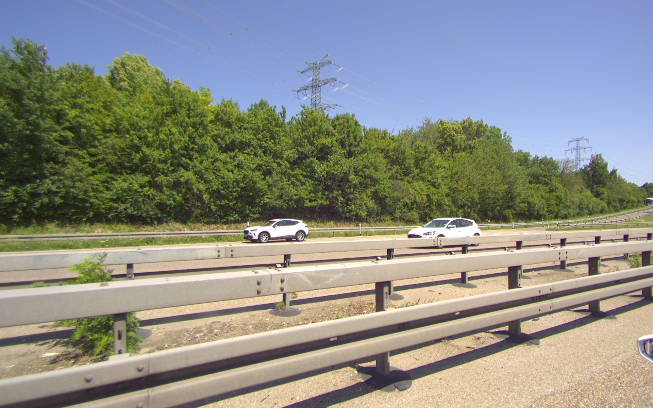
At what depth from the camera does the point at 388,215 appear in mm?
40637

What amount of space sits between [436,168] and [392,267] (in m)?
44.0

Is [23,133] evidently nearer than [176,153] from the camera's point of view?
Yes

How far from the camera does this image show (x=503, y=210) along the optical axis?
58238 mm

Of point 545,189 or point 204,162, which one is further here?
point 545,189

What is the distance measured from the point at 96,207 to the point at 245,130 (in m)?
13.5

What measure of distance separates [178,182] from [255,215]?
275 inches

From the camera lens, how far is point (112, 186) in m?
22.7

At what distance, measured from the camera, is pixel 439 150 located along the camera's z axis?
61.1m

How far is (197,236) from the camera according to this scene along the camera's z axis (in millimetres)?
22326

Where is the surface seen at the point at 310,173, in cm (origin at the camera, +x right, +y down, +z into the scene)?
(-190, -317, 3372)

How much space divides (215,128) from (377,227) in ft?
56.3

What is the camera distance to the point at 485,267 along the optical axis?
3.62m

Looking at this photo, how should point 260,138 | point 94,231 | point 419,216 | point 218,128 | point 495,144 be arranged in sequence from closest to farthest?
point 94,231
point 218,128
point 260,138
point 419,216
point 495,144

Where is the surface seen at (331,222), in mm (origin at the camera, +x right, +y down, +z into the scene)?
(263, 1595, 34151)

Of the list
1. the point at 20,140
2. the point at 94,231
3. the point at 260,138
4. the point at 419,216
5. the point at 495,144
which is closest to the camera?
the point at 94,231

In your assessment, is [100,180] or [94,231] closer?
[94,231]

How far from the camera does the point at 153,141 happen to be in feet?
81.6

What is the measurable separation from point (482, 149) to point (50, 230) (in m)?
57.0

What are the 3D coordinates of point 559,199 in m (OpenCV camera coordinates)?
(51.50, -1.57, 74.91)

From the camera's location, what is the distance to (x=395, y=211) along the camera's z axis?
4083 cm

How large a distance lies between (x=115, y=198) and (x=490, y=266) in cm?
2543

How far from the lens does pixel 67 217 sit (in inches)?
870
